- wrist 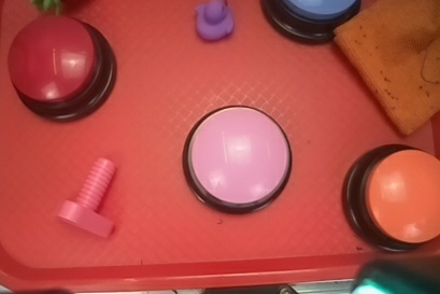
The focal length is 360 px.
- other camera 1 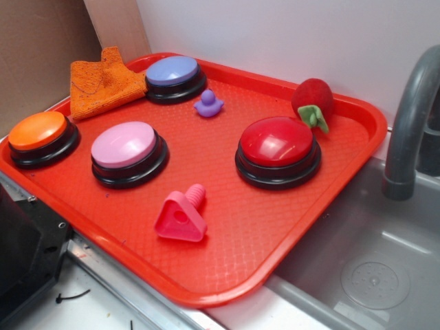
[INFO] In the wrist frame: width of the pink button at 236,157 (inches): 3.1
